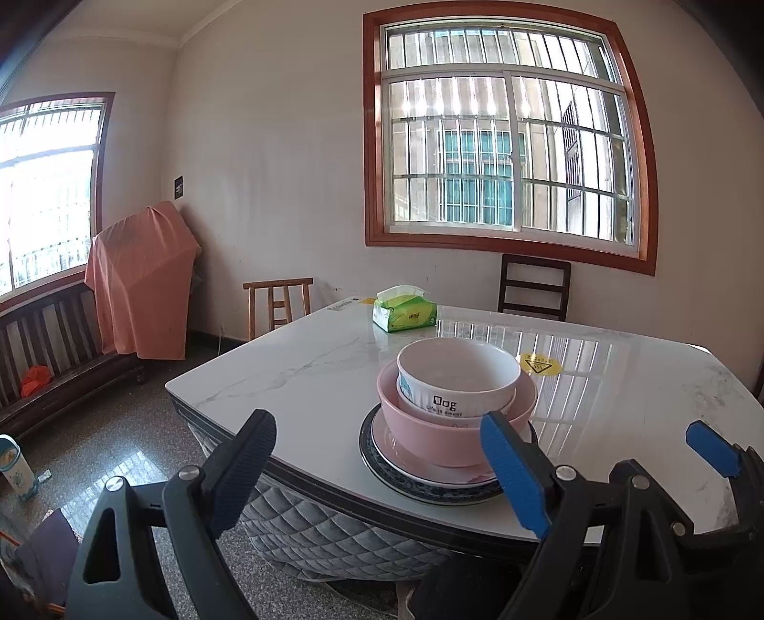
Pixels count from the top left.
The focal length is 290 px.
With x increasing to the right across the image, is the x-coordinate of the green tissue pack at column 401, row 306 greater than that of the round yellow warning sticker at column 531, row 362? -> no
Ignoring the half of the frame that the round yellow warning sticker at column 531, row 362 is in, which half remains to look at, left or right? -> left
